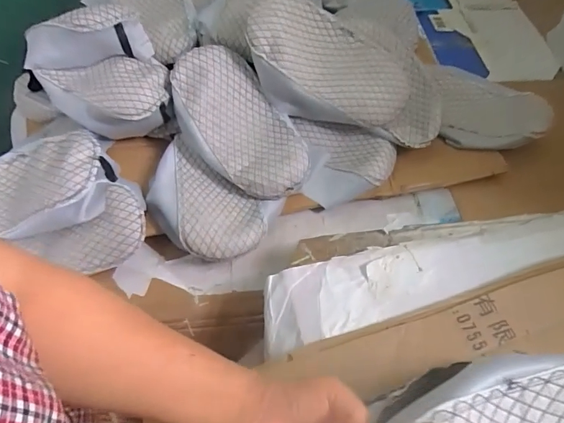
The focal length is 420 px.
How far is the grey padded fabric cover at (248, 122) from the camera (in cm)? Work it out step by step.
Opposite edges: (182, 55), (285, 195)
Real span ≈ 31.6 cm
Span in the image = √((285 - 182)² + (195 - 55)²) = 174 px
Depth = focal length × real span / span in the image = 420 × 31.6 / 174 = 76.3 cm
